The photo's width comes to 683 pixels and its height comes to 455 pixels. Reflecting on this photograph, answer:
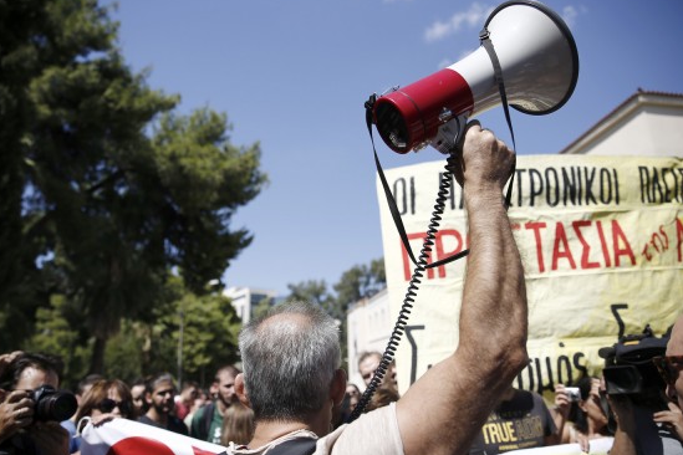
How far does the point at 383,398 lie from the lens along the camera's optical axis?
12.4ft

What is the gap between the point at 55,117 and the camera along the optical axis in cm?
1531

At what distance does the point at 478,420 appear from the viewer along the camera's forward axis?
1039mm

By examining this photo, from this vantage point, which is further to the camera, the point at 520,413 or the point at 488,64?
the point at 520,413

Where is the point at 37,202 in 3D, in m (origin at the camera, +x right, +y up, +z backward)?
(-8.73, 0.73, -15.31)

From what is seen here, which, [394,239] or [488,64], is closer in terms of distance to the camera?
[488,64]

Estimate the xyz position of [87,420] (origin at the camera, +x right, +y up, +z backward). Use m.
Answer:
(-1.54, -1.17, -3.25)

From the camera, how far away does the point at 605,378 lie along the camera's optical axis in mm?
2394

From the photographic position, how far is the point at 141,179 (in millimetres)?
17817

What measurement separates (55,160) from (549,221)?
1477cm

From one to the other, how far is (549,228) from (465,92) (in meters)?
3.42

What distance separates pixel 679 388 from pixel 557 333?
9.32ft

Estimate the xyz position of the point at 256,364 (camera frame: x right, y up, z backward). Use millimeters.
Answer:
(-219, -356, -1392)

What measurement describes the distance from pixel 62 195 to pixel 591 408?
14.5m

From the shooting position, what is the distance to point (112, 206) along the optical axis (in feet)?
58.7

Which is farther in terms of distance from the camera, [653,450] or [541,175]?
[541,175]

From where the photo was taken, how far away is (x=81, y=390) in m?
5.76

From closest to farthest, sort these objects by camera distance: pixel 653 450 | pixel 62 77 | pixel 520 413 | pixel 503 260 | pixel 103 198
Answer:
pixel 503 260, pixel 653 450, pixel 520 413, pixel 62 77, pixel 103 198

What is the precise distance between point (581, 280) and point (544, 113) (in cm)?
323

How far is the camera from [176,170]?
1759 centimetres

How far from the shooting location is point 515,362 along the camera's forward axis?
1.06m

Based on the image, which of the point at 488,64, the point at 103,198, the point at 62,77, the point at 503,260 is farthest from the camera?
the point at 103,198

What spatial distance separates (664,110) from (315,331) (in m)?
19.5
